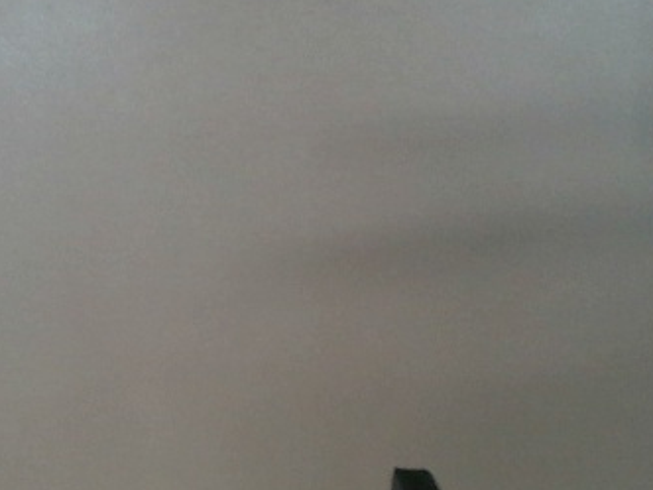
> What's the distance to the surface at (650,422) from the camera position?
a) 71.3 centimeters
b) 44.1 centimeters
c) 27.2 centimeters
a
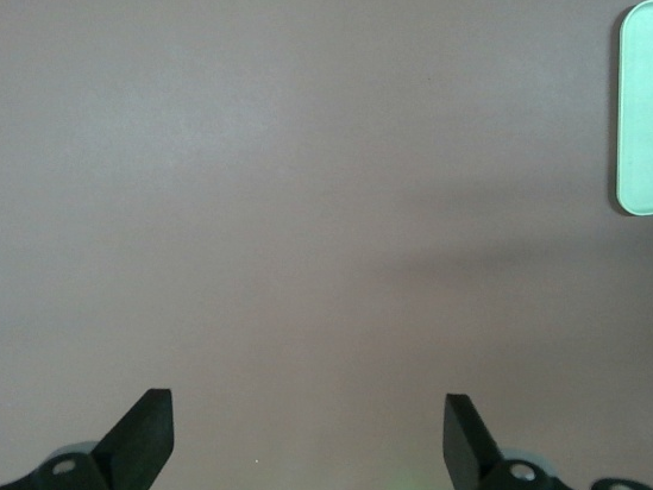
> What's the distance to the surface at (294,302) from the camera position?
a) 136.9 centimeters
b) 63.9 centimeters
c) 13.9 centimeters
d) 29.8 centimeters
b
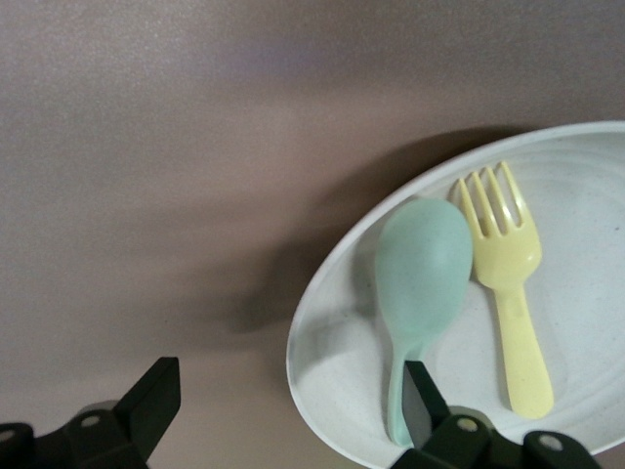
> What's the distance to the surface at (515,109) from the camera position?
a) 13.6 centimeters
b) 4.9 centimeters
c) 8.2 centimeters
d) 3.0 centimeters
a
